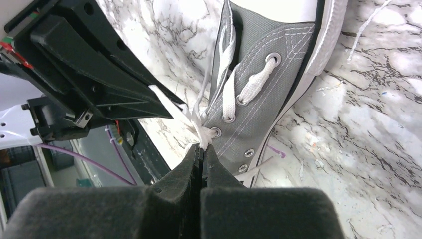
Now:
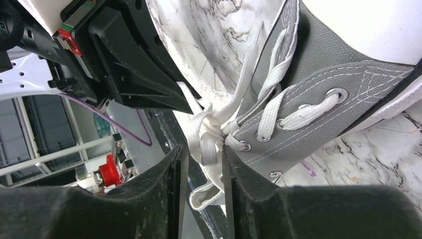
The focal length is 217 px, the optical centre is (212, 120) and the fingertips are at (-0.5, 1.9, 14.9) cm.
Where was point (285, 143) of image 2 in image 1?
[249, 116]
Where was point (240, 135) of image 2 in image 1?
[210, 122]
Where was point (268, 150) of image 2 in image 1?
[236, 129]
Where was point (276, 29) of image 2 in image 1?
[219, 30]
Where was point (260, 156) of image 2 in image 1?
[231, 138]
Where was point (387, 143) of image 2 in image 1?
[326, 102]
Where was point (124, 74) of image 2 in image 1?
[94, 85]
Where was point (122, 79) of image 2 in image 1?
[93, 90]
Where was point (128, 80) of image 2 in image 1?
[102, 91]
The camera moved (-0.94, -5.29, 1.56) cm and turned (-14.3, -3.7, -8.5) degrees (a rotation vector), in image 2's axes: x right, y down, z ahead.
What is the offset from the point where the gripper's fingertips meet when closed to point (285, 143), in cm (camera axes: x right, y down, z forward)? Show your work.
Match in image 1: (249, 116)
Lens distortion: small
Without the rotation = (249, 116) rotated by (14.3, 3.7, 8.5) degrees = (269, 67)
Disparity in y = 67 − 143 = -76 px
Pixels from centre = 67 − 120 = -53 px
Depth = (focal length × move down − pixels from centre × move ahead) ÷ disparity = (217 × (-5.29) − (-53) × 1.56) ÷ (-76) = (-1147.93 − (-82.68)) ÷ (-76) = -1065.25 ÷ (-76) = 14.0 cm
Right of the camera = (x − centre x) × depth ÷ focal length = (285 − 212) × 14.0 ÷ 217 = 4.7 cm
Down from the camera = (y − centre y) × depth ÷ focal length = (143 − 120) × 14.0 ÷ 217 = 1.5 cm
Offset = (right, down, depth) − fingertips = (4.7, 1.5, 14.0) − (-0.5, 1.9, 14.9) = (5.2, -0.4, -0.9) cm
Is that point where the fingertips would close? no
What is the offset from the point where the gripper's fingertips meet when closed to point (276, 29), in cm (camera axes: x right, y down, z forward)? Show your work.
Match in image 1: (219, 30)
Lens distortion: small
Without the rotation = (219, 30) rotated by (14.3, 3.7, 8.5) degrees = (255, -40)
Disparity in y = -40 − 29 = -69 px
Pixels from centre = -40 − 120 = -160 px
Depth = (focal length × move down − pixels from centre × move ahead) ÷ disparity = (217 × (-5.29) − (-160) × 1.56) ÷ (-69) = (-1147.93 − (-249.6)) ÷ (-69) = -898.33 ÷ (-69) = 13.0 cm
Right of the camera = (x − centre x) × depth ÷ focal length = (276 − 212) × 13.0 ÷ 217 = 3.8 cm
Down from the camera = (y − centre y) × depth ÷ focal length = (29 − 120) × 13.0 ÷ 217 = -5.5 cm
Offset = (right, down, depth) − fingertips = (3.8, -5.5, 13.0) − (-0.5, 1.9, 14.9) = (4.3, -7.4, -1.9) cm
Is that point where the fingertips would close? no
